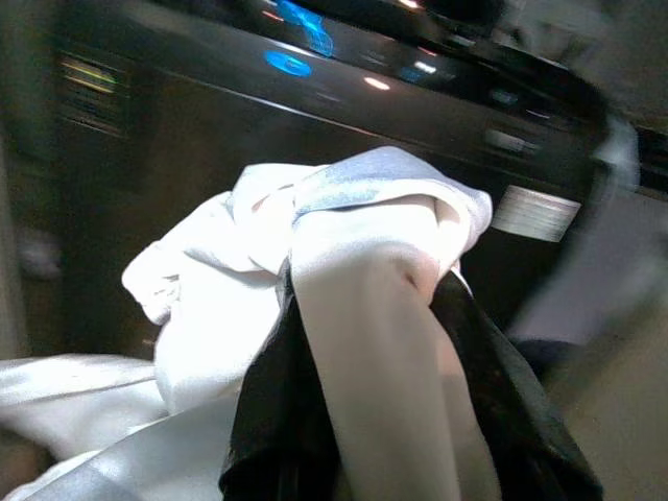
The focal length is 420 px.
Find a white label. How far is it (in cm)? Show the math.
Position in the image: (527, 213)
Endpoints: (529, 237), (541, 193)
Span in the image = √((541 - 529)² + (237 - 193)²) = 46 px
Real span ≈ 4.6 cm
Distance from the camera = focal length × real span / span in the image = 420 × 4.6 / 46 = 42.0 cm
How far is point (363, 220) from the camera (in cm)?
6.8
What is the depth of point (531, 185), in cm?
40.9
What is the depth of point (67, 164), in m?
0.402
